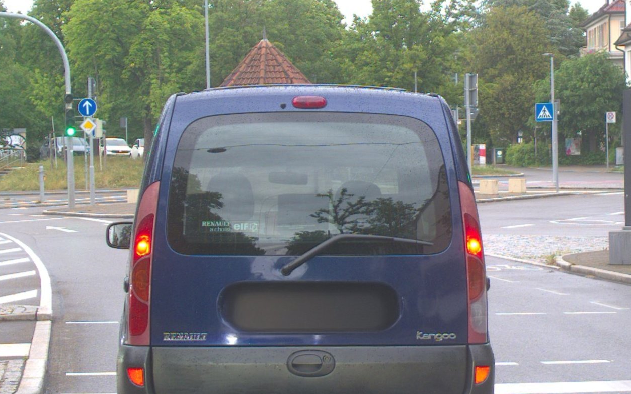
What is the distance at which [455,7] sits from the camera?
259ft

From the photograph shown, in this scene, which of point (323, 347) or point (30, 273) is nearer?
point (323, 347)

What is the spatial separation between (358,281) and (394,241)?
281 mm

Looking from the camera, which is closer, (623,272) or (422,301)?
(422,301)

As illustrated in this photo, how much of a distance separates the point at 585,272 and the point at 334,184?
1608 centimetres

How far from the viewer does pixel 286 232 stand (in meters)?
7.07

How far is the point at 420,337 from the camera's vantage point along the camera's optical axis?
23.2 feet

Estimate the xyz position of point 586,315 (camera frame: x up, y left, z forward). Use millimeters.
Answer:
(-1151, -2661, 16835)

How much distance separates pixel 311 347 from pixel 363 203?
642mm

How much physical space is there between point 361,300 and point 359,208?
0.37 metres

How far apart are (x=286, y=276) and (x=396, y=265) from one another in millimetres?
459

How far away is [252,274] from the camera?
706 cm

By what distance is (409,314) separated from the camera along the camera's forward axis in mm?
6973

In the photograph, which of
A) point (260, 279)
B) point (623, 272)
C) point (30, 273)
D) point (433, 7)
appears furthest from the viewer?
point (433, 7)

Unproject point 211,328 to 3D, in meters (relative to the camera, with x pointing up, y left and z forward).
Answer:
(-0.53, 0.42, 7.04)

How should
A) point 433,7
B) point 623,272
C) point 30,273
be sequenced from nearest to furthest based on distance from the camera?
1. point 623,272
2. point 30,273
3. point 433,7

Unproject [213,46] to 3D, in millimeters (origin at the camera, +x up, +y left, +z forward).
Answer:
(6907, 4722, 79517)

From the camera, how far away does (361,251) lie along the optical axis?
7.11 m

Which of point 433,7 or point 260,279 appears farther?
point 433,7

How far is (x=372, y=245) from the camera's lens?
7.04m

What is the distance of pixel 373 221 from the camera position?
7112mm

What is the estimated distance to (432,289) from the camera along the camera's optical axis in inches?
278

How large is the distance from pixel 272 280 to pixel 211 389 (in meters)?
0.50
